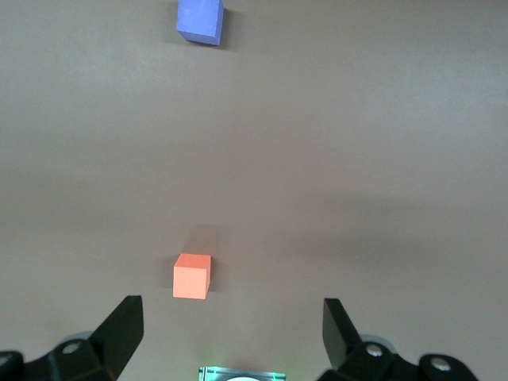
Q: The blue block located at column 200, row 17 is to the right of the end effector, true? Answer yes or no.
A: No
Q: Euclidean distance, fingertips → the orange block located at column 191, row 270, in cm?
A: The fingertips are 42.2 centimeters from the orange block located at column 191, row 270.
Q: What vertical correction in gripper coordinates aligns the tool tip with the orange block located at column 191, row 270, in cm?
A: The up/down move of the end effector in its own frame that lines it up with the orange block located at column 191, row 270 is 13.0 centimeters down.
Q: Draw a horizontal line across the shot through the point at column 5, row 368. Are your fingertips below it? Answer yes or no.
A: No.
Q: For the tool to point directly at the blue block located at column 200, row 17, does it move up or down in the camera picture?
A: Needs to go up.
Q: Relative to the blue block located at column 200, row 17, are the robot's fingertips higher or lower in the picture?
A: In the picture, the robot's fingertips appear lower than the blue block located at column 200, row 17.
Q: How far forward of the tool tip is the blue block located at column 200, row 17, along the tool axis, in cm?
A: About 32.5 centimeters, forward only.
